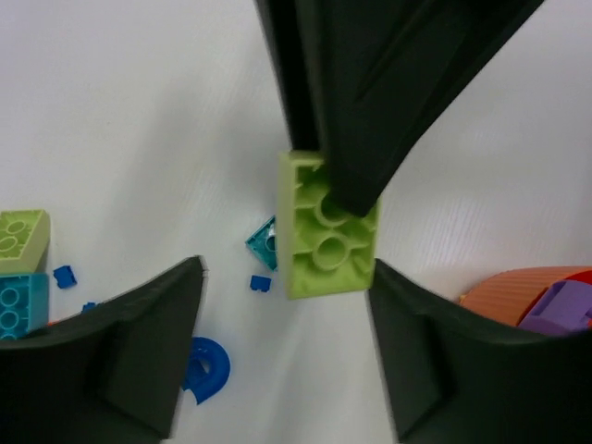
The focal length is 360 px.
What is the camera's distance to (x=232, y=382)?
0.923 feet

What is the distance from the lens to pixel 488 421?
2.42 inches

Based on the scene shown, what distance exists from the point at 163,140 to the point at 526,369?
303 mm

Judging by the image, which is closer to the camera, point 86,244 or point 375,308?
point 375,308

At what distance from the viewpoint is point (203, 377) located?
27.0 centimetres

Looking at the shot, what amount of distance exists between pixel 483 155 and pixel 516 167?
0.033 metres

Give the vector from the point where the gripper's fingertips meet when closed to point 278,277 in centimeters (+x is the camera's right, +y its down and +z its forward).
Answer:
(-1.0, 2.6, 14.3)

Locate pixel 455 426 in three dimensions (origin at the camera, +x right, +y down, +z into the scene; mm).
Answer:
(32, 42, 73)

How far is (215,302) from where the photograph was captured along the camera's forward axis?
28.8 centimetres

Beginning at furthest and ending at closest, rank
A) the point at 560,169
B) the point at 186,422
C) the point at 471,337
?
1. the point at 560,169
2. the point at 186,422
3. the point at 471,337

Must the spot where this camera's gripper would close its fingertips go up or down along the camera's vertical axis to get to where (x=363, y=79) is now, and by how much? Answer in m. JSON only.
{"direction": "up", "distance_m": 0.055}

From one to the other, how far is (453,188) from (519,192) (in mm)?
61

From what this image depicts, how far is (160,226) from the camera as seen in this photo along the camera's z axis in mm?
291

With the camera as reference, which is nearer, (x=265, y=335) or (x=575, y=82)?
(x=265, y=335)

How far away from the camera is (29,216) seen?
27.5 cm

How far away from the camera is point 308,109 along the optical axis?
116 mm

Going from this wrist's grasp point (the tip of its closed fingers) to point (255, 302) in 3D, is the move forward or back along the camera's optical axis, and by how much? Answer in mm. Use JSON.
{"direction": "forward", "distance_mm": 141}

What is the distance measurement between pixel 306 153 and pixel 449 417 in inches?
3.14

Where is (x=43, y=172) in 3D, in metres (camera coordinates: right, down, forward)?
(-0.206, -0.040, 0.289)

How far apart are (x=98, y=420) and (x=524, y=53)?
1.366ft

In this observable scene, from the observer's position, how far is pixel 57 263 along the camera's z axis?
281 millimetres

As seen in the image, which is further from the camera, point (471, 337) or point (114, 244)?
point (114, 244)

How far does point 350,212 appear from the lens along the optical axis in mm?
111

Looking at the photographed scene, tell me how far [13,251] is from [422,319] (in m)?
0.288

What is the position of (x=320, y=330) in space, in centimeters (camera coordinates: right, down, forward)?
(1.7, 8.7, 29.2)

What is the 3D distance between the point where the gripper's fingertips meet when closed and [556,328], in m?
0.148

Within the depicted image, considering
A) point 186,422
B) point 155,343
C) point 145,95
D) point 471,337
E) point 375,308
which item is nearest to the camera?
point 471,337
